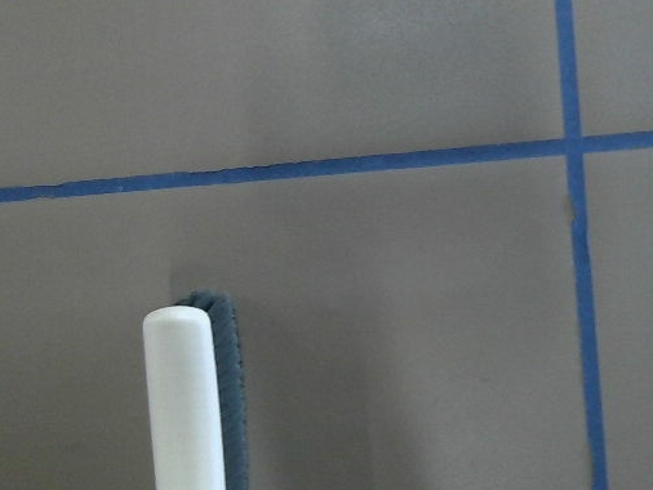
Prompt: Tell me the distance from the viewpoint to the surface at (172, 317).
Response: 33.5cm

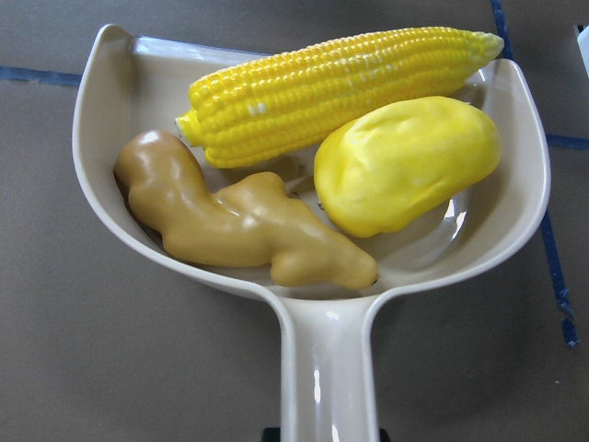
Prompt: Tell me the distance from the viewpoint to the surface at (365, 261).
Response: 19.4cm

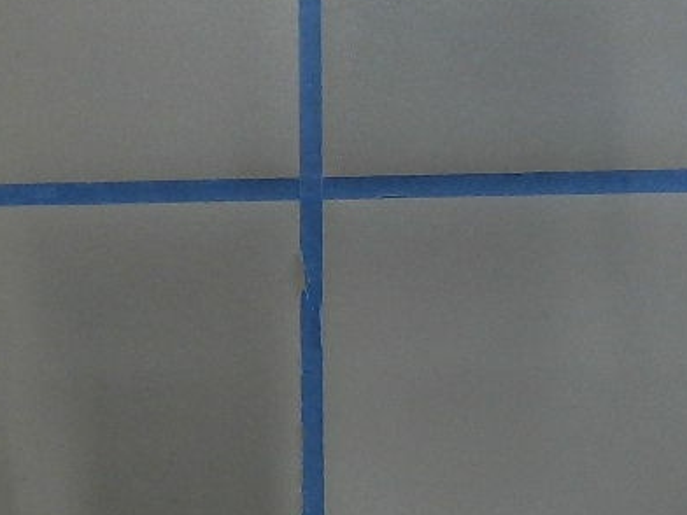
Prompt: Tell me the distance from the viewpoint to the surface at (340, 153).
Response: 36.2cm

